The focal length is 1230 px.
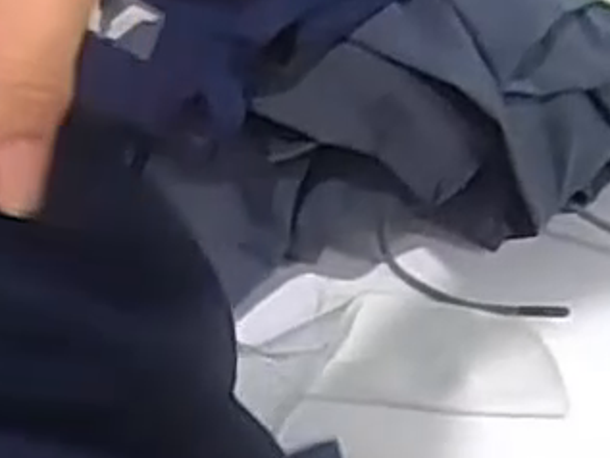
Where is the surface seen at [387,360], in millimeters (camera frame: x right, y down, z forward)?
(43, 69, 640)

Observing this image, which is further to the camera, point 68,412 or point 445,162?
point 445,162

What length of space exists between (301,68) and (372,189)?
0.085 metres

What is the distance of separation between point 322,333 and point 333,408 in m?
0.043

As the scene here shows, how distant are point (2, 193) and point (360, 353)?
0.399 meters

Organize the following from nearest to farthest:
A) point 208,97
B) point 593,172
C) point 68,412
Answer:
point 68,412
point 208,97
point 593,172

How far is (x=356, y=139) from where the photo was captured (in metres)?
0.594

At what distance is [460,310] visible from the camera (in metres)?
0.654

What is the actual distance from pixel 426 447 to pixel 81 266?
0.359 meters

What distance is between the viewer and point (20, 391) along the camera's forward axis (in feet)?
0.847

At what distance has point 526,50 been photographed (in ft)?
1.930

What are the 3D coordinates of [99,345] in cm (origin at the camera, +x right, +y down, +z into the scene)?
(-4.7, 2.7, 28.7)

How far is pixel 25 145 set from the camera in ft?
0.857

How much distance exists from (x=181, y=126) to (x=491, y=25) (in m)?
0.157

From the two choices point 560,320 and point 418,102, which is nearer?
point 418,102

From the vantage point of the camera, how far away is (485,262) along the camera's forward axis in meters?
0.677

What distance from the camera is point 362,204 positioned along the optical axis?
64.6 cm

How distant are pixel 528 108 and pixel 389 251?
131mm

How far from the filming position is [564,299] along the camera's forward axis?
2.152ft

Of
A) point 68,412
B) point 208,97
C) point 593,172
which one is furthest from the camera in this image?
point 593,172

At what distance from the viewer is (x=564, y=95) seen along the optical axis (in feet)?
1.967

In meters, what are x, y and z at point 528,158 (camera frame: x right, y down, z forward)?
(0.110, -0.034, 0.599)

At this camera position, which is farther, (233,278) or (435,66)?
(233,278)
